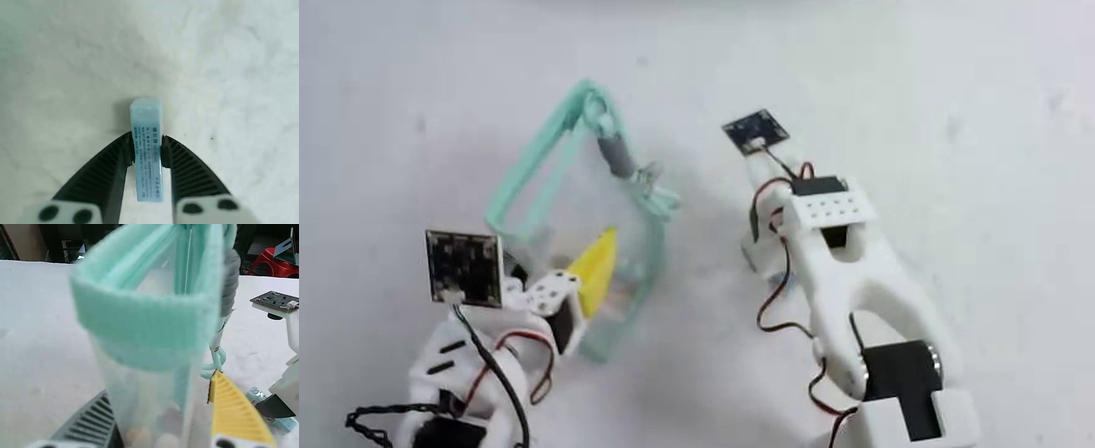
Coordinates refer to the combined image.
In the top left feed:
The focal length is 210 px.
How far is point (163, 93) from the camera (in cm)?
12.5
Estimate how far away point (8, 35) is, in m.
0.115
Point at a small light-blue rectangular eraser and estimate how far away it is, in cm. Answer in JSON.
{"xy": [145, 121], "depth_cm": 11.5}
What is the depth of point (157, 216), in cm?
14.9
